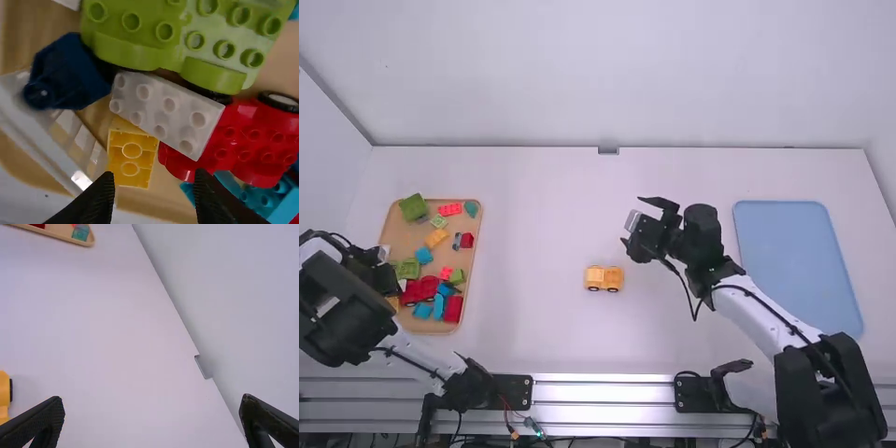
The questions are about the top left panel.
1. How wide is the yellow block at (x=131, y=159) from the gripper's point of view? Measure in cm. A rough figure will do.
About 3 cm.
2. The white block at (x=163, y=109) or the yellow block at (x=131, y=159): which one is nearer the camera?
The white block.
